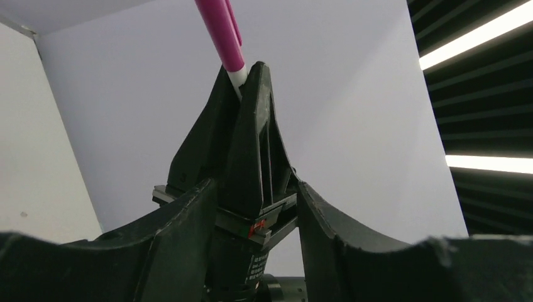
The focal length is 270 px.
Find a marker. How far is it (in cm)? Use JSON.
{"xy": [232, 61], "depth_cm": 13.2}
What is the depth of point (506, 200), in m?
1.712
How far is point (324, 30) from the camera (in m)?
0.698
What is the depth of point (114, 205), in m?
0.674
